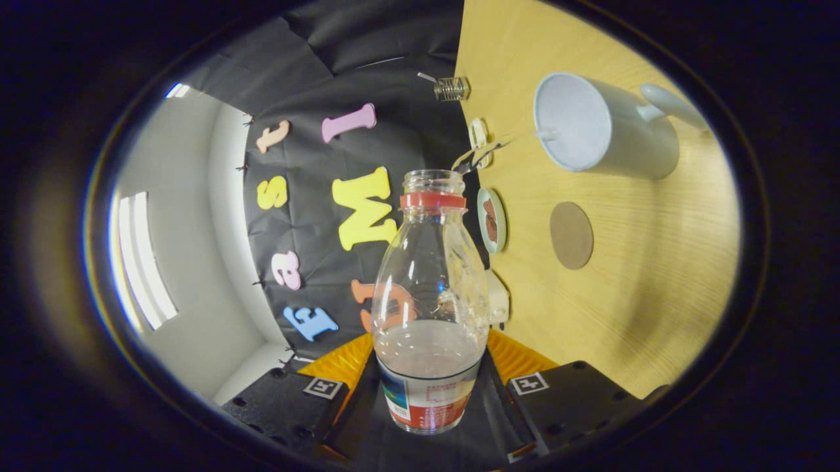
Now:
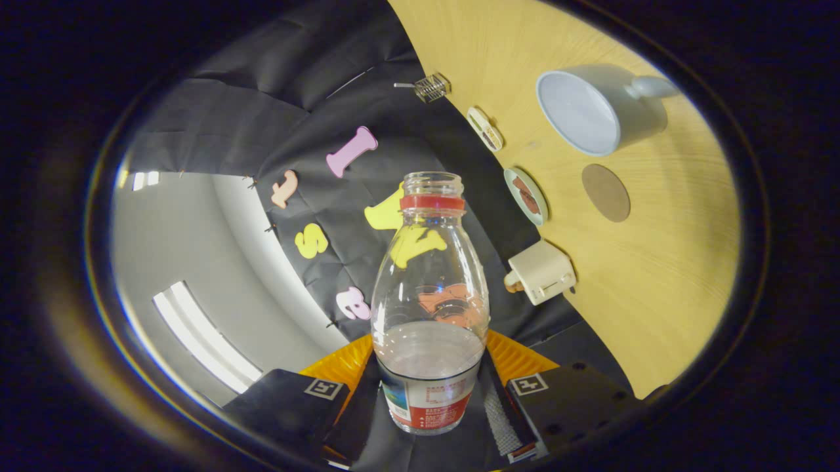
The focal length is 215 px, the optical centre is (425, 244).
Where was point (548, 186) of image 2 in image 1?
[514, 216]
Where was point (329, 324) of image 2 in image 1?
[256, 282]
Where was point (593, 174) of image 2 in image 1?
[564, 213]
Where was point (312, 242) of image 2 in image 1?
[273, 195]
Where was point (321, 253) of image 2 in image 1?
[276, 208]
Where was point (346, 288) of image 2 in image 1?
[286, 250]
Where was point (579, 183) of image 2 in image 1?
[547, 219]
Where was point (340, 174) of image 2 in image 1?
[327, 140]
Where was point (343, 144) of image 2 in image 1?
[345, 114]
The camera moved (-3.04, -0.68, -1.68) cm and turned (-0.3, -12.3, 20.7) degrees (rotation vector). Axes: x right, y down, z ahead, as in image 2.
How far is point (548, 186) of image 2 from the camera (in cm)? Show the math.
Match in image 1: (514, 216)
Lens distortion: too large to triangulate
Depth by eye ≈ 40.2 cm
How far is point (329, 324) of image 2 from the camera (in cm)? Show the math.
Match in image 1: (256, 282)
Lens distortion: too large to triangulate
Depth by eye ≈ 137.9 cm
